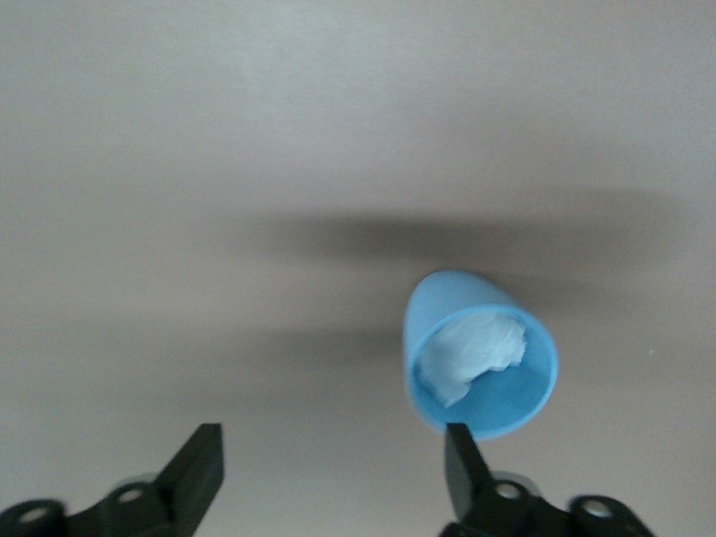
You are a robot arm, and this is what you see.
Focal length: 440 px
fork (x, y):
Not visible
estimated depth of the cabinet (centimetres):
No cabinet in view
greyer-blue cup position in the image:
(503,405)
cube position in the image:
Cube not found
